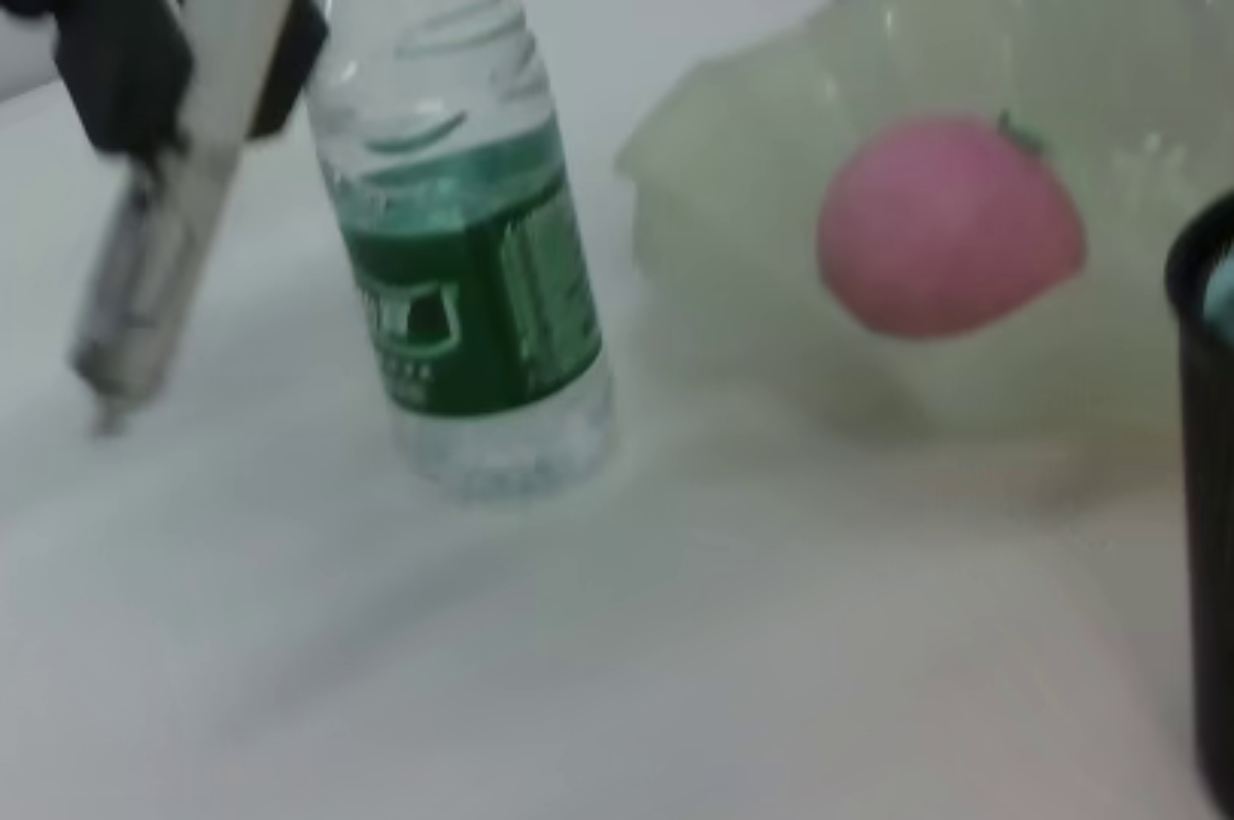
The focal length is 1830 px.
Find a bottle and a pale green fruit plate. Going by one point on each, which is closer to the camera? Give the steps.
Bottle: at (433, 107), depth ≈ 43.0 cm
Pale green fruit plate: at (1153, 62), depth ≈ 53.3 cm
Compare the depths: 43.0 < 53.3
Closer to the camera: bottle
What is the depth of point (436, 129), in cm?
43.1
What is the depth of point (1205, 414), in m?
0.30
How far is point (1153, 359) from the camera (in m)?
0.41
